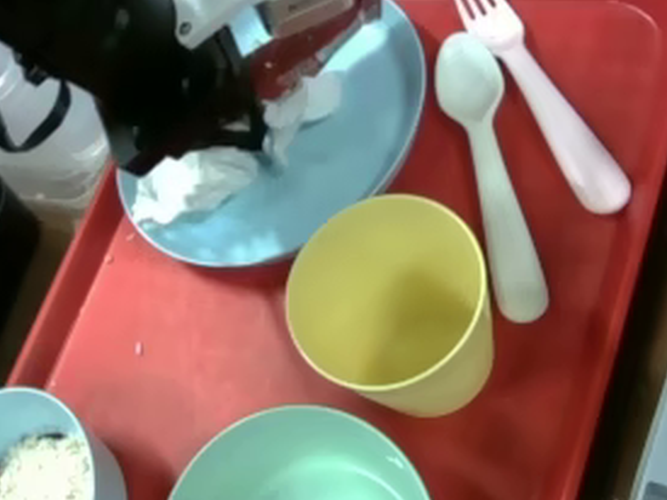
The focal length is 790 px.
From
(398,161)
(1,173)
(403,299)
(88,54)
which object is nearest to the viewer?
(88,54)

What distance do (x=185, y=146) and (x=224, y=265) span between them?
6.8 centimetres

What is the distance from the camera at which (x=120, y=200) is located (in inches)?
18.37

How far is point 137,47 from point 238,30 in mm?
51

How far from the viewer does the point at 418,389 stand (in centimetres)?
28.6

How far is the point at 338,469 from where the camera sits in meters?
0.348

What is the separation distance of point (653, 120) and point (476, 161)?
0.263 feet

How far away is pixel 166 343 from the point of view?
0.416m

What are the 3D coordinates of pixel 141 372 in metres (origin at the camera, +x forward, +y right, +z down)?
(0.414, -0.103, 0.066)

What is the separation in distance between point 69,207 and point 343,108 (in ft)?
0.619

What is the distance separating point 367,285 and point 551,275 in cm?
8.7

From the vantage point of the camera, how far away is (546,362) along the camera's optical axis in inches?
13.51

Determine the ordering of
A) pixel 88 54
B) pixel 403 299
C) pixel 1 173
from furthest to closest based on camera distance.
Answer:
pixel 1 173 > pixel 403 299 > pixel 88 54

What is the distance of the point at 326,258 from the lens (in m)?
0.315

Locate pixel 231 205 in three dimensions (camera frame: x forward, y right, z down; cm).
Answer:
(42.2, -5.5, -2.4)

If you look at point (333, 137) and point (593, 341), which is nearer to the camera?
point (593, 341)

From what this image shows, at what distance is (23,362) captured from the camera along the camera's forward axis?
42.7 cm

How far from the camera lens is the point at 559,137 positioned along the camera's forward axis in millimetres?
379

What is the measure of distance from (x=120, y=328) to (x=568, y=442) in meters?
0.244

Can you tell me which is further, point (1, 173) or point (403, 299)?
point (1, 173)

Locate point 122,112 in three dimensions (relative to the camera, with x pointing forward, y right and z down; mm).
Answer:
(349, -94, -61)

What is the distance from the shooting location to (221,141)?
39.1 cm

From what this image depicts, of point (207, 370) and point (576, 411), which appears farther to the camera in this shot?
point (207, 370)
